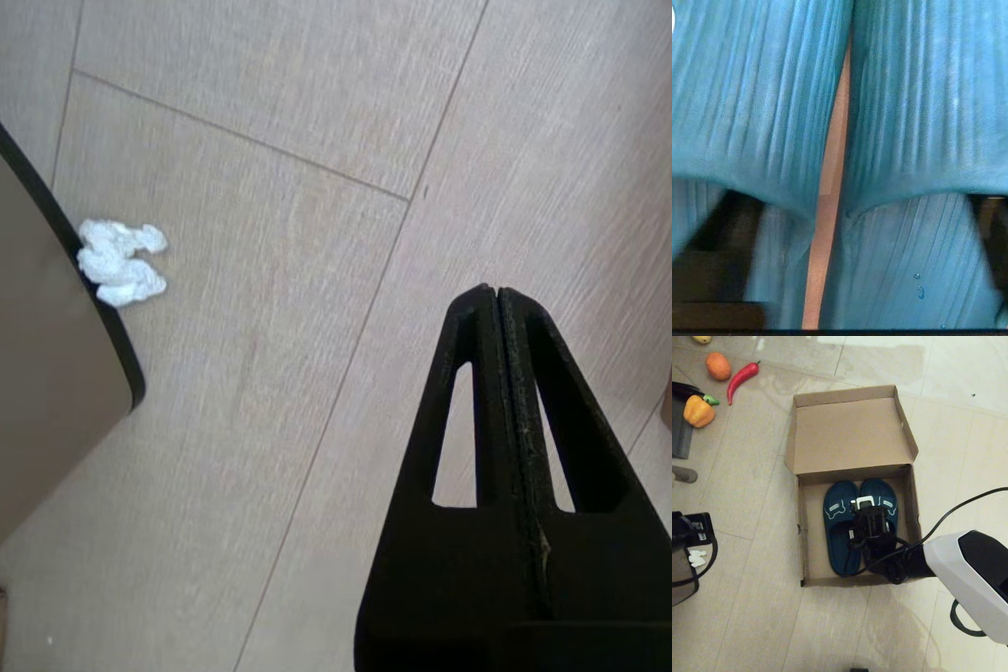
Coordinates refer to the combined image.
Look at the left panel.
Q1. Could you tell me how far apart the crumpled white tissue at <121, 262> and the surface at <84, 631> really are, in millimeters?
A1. 326 millimeters.

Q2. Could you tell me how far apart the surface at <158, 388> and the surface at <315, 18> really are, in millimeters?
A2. 257 millimeters.

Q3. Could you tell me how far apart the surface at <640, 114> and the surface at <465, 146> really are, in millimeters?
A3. 101 millimeters.

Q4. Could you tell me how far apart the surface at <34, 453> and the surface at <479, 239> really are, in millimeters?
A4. 268 millimeters.

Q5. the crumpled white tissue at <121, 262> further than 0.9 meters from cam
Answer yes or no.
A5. No.

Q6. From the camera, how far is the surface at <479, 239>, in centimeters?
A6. 39.7 centimeters.

